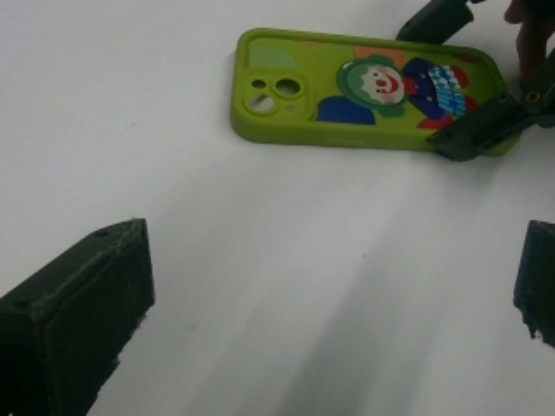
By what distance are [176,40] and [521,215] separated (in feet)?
0.689

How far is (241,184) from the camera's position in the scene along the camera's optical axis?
17.4 cm

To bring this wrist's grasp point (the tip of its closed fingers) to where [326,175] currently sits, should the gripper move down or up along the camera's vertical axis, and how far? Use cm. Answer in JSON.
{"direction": "up", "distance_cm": 2.3}

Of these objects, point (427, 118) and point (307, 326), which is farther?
point (427, 118)

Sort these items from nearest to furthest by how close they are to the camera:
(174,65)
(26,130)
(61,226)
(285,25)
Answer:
1. (61,226)
2. (26,130)
3. (174,65)
4. (285,25)

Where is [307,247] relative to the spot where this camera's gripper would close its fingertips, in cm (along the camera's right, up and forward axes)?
(-0.3, -0.9, 4.7)

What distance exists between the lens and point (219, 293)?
148 millimetres

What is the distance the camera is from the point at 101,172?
173mm

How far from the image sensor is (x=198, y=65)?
213 mm

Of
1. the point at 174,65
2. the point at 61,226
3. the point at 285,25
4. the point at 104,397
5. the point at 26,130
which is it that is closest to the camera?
the point at 104,397

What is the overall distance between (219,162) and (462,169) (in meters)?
0.123

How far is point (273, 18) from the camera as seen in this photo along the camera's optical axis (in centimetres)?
24.1

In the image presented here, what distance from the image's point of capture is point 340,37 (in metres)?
0.215

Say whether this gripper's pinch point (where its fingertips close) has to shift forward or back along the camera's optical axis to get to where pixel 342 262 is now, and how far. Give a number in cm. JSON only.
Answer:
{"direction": "forward", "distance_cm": 4.5}

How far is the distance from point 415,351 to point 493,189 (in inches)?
3.75

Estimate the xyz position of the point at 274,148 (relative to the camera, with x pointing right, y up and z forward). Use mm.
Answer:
(-1, 29, 186)

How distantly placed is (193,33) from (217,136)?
3.20 inches

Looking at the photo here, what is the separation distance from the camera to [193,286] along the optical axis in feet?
0.487

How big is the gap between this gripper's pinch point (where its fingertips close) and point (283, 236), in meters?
0.051

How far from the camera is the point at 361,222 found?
16.8cm

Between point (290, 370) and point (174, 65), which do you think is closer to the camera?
point (290, 370)

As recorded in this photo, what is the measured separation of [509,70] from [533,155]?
70mm

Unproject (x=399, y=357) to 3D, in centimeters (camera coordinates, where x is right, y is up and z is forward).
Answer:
(4.6, -5.7, 13.9)

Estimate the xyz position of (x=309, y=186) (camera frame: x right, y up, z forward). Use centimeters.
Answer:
(1.5, 1.0, 17.6)

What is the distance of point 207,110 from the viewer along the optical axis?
0.643 feet

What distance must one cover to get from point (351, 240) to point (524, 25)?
0.527ft
